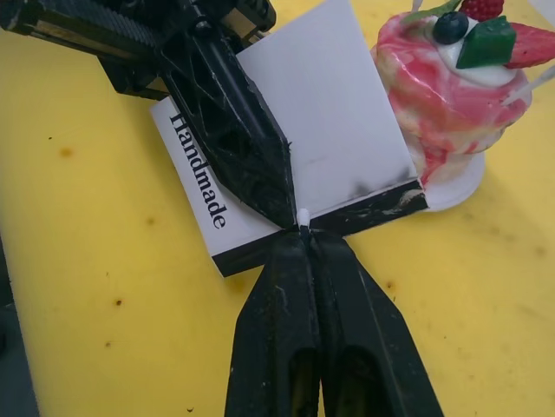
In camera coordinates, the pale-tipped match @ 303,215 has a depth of 4.5 inches.
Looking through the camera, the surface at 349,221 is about 4.5 inches away.
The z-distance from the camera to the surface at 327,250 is 3.3 inches.
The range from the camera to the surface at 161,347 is 5.5 inches.
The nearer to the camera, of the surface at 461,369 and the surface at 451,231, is the surface at 461,369.
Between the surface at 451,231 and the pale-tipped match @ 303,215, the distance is 5.1 inches.
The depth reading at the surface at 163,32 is 4.5 inches.
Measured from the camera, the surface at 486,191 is 8.7 inches away.
